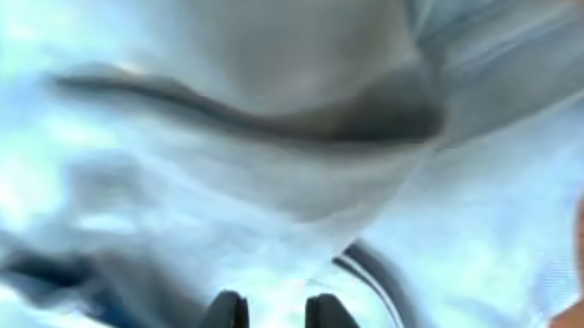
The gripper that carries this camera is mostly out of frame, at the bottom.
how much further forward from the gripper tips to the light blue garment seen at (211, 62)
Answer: 0.047 m
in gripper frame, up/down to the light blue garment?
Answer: Up by 0.033 m
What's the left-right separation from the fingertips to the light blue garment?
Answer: Left by 0.015 m
